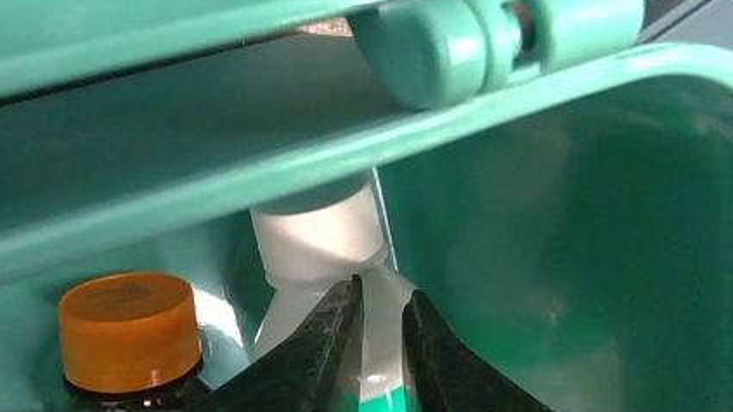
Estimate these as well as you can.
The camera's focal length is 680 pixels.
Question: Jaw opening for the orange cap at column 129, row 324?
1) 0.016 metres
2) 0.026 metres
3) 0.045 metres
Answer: 2) 0.026 metres

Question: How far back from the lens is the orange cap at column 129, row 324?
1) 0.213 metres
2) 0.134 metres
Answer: 2) 0.134 metres

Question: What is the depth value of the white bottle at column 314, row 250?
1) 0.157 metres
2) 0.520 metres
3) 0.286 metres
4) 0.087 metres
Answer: 1) 0.157 metres

